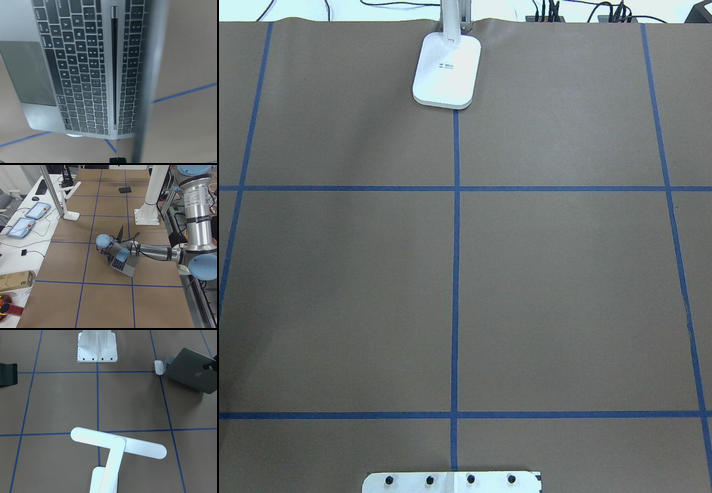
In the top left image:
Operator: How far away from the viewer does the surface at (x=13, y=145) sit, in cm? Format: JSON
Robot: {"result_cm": 52.2}
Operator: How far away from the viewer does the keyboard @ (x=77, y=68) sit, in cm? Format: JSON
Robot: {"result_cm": 25.9}
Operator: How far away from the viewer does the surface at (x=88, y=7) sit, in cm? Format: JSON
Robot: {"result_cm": 20.4}
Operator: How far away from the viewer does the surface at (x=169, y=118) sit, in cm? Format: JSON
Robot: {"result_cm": 42.2}
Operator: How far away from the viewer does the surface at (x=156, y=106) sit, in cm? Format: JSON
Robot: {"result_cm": 39.5}
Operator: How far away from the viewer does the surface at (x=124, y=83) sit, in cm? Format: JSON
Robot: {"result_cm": 26.4}
